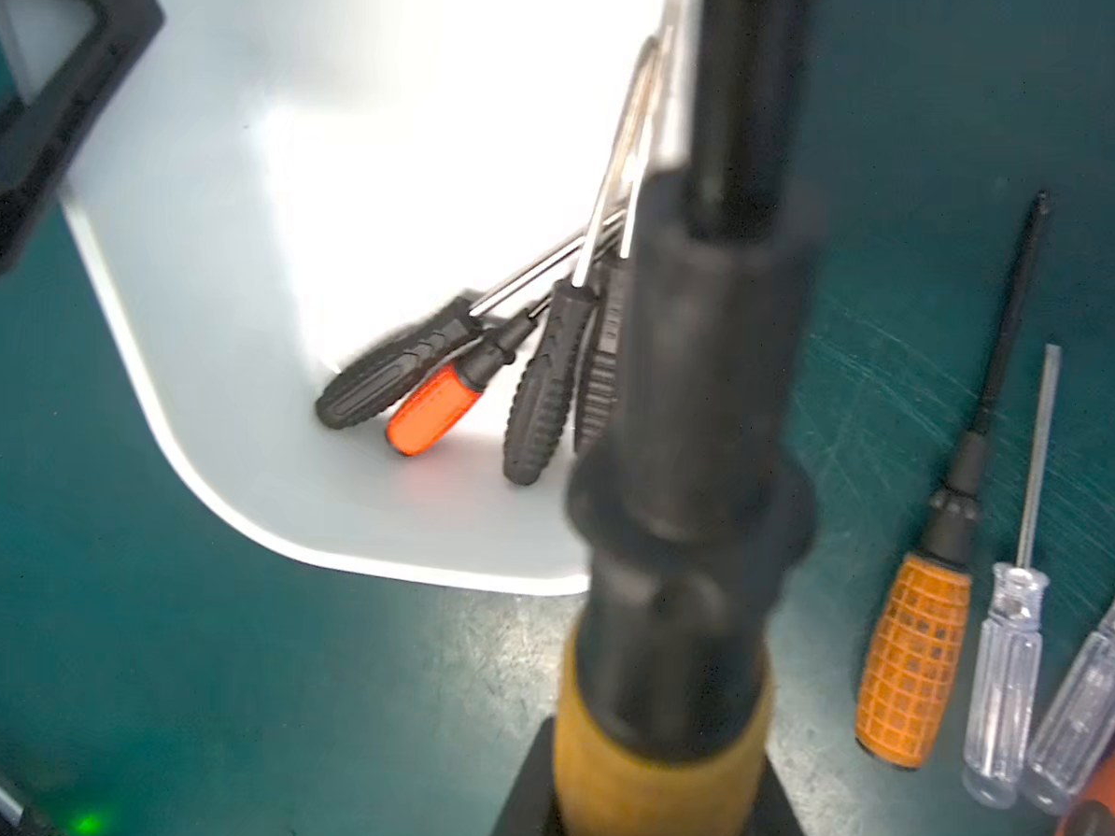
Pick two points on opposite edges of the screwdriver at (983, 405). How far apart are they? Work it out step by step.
True size ~ 18.4 cm
Edges: (885, 760), (1043, 190)
Size in the image = sqrt((1043 - 885)**2 + (760 - 190)**2) = 591 px
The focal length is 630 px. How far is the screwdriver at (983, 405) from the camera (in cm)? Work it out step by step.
Distance = focal length * true size / size in the image = 630 * 18.4 / 591 = 19.6 cm
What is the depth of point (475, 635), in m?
0.268
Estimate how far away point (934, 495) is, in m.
0.211
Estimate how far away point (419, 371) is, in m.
0.225
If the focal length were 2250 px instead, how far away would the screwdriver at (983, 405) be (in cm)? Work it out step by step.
Distance = focal length * true size / size in the image = 2250 * 18.4 / 591 = 70.1 cm
